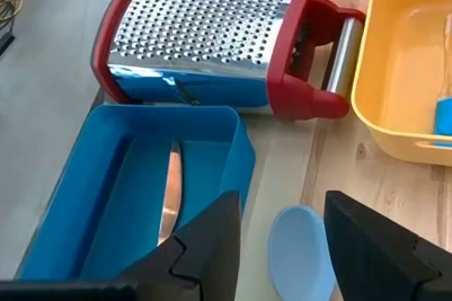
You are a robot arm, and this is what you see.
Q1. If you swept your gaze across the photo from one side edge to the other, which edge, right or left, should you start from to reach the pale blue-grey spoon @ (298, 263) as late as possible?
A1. left

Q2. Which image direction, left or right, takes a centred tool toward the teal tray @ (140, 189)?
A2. left

